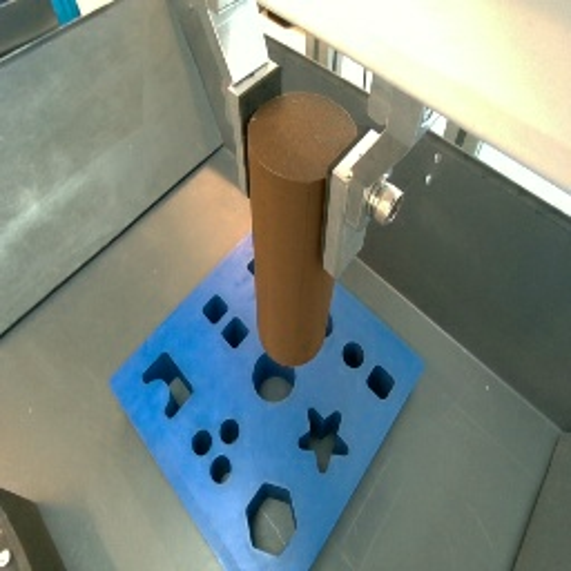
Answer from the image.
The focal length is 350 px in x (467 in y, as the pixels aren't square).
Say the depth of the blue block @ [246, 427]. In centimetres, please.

About 33.0 centimetres.

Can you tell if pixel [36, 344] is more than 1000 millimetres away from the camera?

no

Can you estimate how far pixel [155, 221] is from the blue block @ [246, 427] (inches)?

Somewhere around 11.8 inches.

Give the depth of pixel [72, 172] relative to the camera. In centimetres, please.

Roughly 47.7 centimetres from the viewpoint.

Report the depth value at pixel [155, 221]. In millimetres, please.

About 521 millimetres.

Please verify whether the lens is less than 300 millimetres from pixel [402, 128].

yes

